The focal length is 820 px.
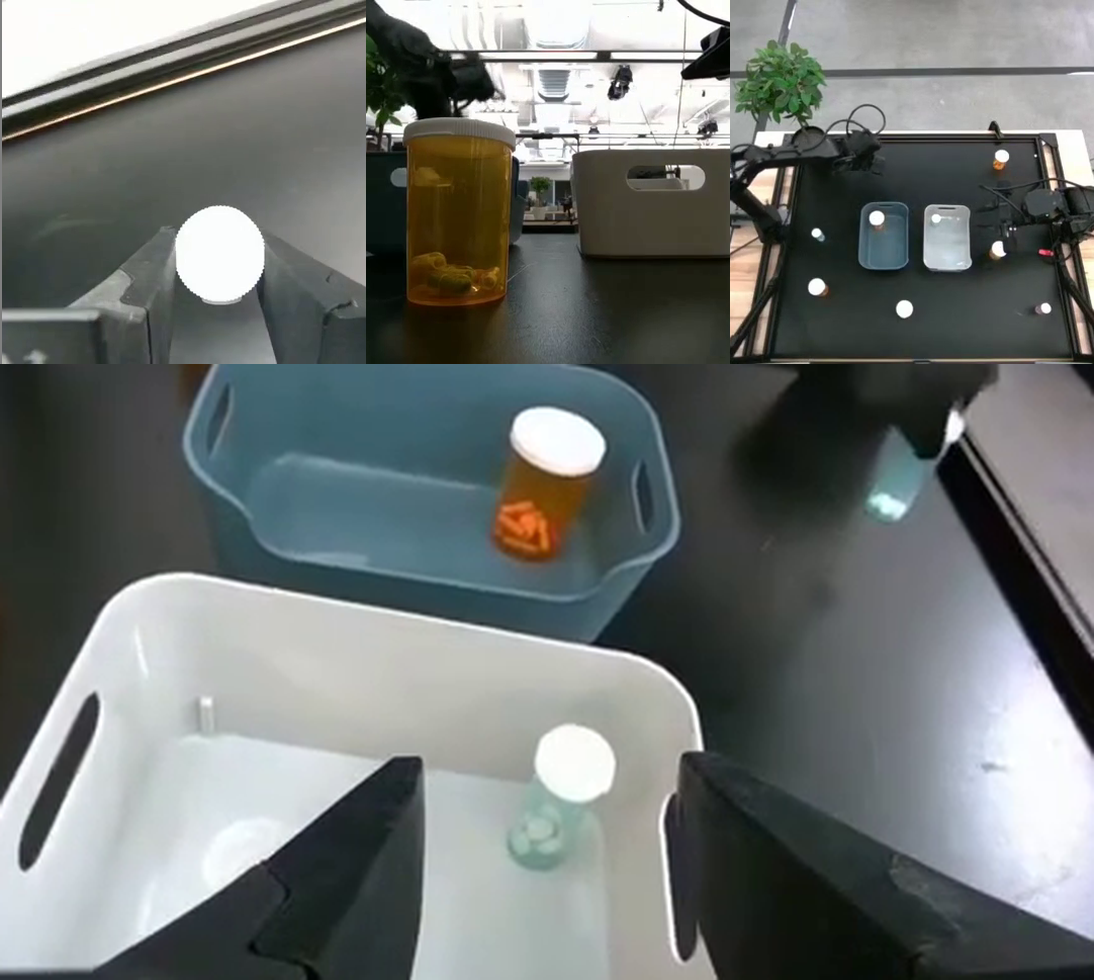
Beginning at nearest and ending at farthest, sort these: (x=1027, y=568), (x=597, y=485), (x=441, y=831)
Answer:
(x=441, y=831)
(x=597, y=485)
(x=1027, y=568)

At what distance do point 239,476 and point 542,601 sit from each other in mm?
165

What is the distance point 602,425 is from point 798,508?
168mm

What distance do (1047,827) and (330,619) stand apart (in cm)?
34.0

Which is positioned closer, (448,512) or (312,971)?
(312,971)

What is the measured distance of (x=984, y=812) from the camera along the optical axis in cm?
38.8

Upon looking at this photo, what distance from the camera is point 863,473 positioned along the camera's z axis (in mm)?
564

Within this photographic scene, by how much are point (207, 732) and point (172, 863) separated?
0.053 m

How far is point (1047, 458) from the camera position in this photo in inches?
101.00

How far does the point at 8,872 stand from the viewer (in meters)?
0.202

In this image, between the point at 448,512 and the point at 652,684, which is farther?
the point at 448,512

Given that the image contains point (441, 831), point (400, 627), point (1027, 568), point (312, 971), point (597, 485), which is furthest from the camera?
point (1027, 568)

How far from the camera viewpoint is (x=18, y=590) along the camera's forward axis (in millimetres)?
330

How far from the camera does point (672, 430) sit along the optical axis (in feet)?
1.771

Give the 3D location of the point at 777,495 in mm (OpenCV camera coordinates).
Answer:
(144, -111, 520)

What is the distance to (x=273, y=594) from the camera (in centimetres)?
26.0

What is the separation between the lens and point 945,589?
497 millimetres

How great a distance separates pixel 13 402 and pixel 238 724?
249 millimetres

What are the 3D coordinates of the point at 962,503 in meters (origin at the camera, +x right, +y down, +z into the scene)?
(0.279, -0.114, 0.564)

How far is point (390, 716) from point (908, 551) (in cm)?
36.4

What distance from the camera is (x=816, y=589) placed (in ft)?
1.532

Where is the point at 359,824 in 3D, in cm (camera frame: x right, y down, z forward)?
(-1.9, 1.5, 8.1)

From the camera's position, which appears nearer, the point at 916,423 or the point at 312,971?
the point at 312,971
